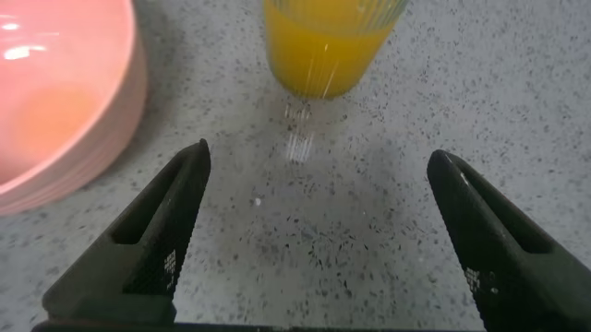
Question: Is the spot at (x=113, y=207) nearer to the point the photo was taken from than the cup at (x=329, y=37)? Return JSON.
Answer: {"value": false}

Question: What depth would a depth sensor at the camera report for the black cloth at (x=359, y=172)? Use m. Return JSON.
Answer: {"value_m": null}

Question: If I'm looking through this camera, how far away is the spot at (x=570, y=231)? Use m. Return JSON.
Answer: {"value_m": 0.192}

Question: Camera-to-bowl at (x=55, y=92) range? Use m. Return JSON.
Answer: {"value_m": 0.185}

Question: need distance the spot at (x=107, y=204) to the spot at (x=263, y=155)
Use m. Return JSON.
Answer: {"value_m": 0.095}

